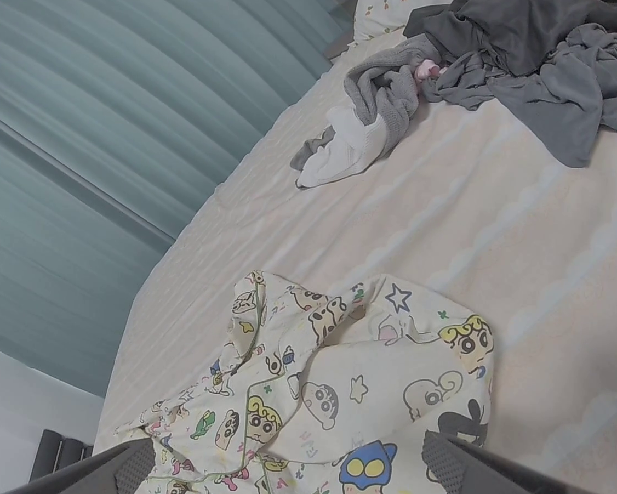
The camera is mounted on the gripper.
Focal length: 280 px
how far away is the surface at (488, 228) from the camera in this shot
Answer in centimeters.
22.7

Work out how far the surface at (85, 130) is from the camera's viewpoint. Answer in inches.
45.5

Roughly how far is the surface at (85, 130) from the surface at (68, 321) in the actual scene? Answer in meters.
1.282

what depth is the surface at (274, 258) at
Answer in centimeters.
45.3

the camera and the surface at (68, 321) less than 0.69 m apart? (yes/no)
no

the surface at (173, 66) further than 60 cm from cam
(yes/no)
yes

